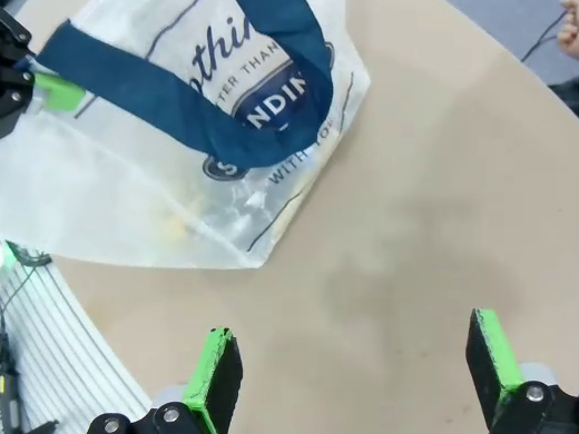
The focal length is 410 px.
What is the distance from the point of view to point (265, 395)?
42.7 centimetres

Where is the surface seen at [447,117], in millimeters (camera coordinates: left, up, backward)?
(-173, 112, -417)

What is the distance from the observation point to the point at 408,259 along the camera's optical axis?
0.408 meters

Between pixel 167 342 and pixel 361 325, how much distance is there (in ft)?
0.751

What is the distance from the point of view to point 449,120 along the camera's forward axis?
416mm

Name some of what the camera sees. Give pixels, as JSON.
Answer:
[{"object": "bag", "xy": [176, 171]}]

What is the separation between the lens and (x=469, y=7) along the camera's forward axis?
1367 millimetres

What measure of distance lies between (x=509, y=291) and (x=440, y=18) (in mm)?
329

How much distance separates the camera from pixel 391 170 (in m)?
0.427

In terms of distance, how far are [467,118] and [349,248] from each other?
0.196 metres

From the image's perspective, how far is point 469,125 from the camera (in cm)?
40.8

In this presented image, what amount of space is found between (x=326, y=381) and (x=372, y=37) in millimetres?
404

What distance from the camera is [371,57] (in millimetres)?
454

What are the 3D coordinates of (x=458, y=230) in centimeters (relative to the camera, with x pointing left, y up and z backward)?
(-17.5, -1.3, -39.7)

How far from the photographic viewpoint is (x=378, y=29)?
45.7 cm

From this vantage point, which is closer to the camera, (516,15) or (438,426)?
(438,426)

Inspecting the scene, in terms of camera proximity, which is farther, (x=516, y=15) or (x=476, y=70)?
(x=516, y=15)
